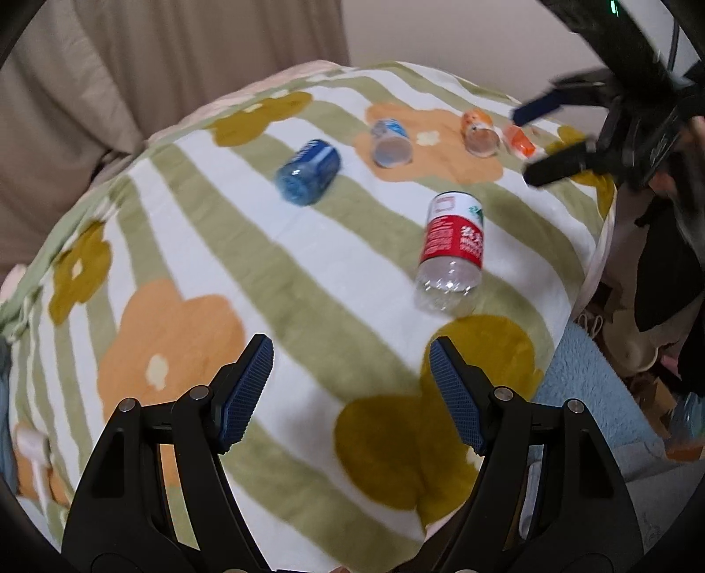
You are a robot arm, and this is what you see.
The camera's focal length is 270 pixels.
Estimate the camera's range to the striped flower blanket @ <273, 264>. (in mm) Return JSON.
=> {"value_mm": 319}
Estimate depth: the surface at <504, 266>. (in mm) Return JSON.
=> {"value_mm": 283}
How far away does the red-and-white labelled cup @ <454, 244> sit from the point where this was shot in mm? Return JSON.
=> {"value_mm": 240}
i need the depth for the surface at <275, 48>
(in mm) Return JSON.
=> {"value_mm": 796}
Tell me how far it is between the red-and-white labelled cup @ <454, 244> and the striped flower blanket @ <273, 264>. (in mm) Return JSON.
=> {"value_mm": 206}
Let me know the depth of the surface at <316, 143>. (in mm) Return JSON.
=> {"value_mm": 365}
